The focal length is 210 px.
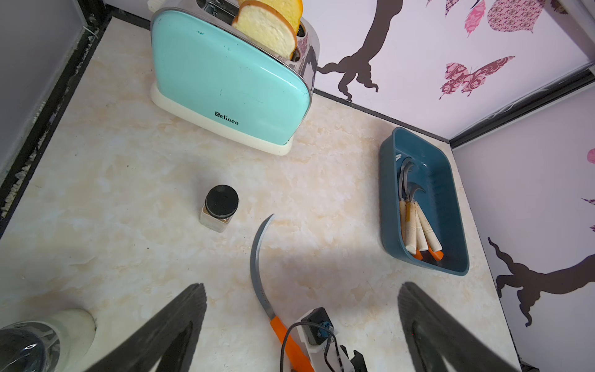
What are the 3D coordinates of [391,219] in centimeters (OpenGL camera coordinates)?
(21.5, -9.0, -48.8)

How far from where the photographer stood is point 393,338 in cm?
43.8

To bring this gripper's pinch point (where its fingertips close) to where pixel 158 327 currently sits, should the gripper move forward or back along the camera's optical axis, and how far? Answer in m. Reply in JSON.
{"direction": "back", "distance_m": 0.024}

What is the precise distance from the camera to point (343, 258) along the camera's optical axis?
17.74 inches

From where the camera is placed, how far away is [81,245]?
28.1 centimetres

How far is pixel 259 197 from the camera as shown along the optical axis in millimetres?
414

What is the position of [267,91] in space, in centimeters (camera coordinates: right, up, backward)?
(-4.8, 12.2, -31.4)

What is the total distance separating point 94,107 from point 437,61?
785 millimetres

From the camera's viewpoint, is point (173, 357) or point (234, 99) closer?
point (173, 357)

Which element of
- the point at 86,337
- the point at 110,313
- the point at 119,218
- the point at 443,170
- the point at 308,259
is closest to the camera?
the point at 86,337

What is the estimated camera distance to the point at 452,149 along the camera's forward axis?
0.91m

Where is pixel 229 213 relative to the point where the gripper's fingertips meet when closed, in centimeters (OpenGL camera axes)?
(-9.4, 0.6, -18.5)

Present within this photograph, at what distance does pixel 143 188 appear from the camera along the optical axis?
33.3cm

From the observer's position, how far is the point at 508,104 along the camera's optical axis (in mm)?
745

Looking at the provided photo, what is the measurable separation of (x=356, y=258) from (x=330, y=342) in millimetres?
218

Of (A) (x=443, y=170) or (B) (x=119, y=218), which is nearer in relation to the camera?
(B) (x=119, y=218)

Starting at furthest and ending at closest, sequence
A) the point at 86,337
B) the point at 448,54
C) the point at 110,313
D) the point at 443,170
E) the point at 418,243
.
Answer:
1. the point at 443,170
2. the point at 448,54
3. the point at 418,243
4. the point at 110,313
5. the point at 86,337

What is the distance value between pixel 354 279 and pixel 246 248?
24.1cm

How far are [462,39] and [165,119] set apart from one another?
715 millimetres

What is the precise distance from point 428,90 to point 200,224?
74.1 cm

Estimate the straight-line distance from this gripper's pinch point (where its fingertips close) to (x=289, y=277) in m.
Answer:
0.32

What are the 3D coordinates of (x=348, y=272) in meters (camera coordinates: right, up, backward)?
(0.104, -0.188, -0.444)

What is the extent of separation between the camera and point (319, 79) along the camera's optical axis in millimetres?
607

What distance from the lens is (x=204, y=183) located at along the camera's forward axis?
1.235ft

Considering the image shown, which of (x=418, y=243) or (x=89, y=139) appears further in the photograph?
(x=418, y=243)

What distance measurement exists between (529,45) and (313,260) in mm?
772

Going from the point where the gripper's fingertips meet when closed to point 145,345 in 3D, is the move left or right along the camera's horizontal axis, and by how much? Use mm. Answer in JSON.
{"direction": "left", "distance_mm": 49}
